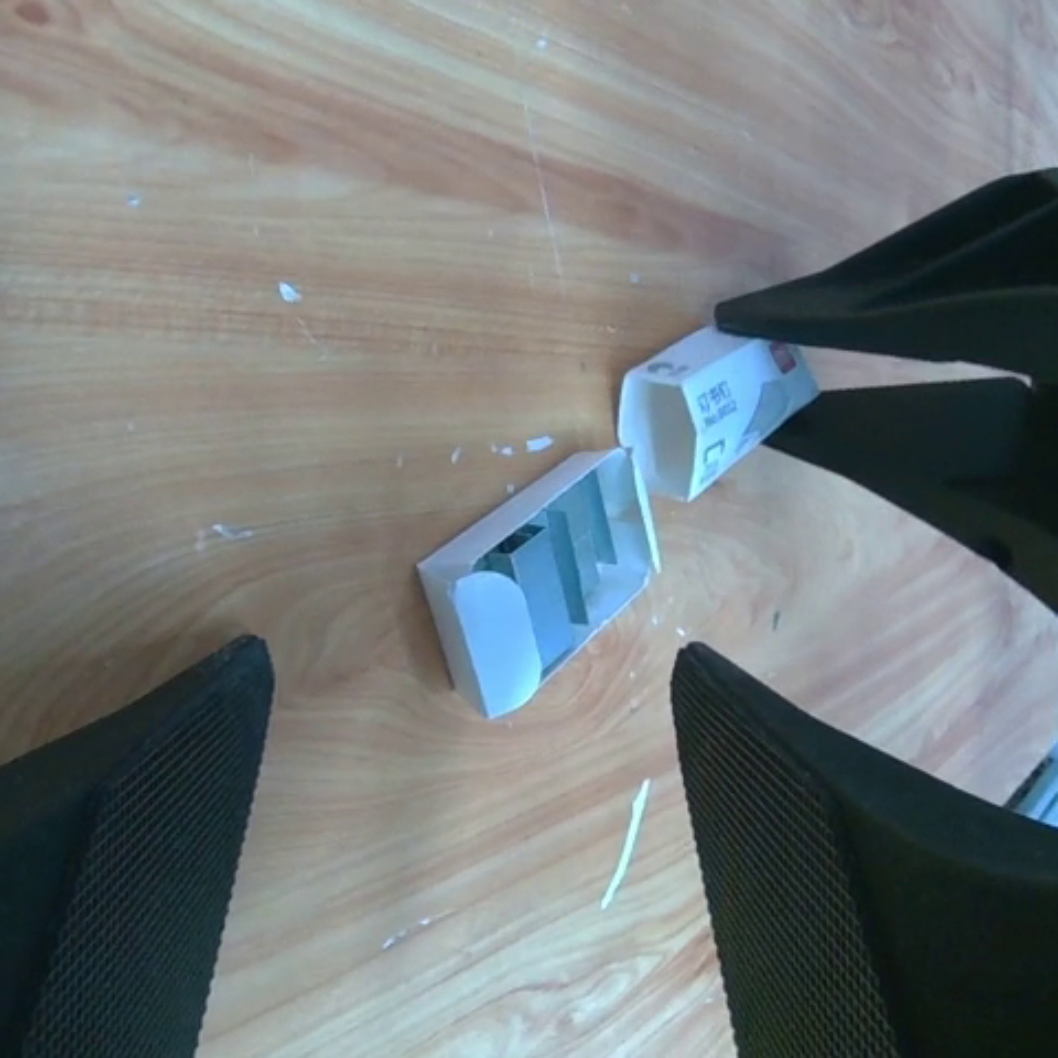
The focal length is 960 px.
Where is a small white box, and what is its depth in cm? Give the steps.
Pixel: (724, 384)
Endpoints: (667, 348), (750, 451)
Size in the image = √((750 − 667)² + (451 − 348)²) = 132 px
Real size ≈ 3.1 cm
Depth = focal length × real size / size in the image = 960 × 3.1 / 132 = 22.5 cm
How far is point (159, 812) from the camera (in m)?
0.098
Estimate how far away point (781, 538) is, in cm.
30.0
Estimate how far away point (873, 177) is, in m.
0.342
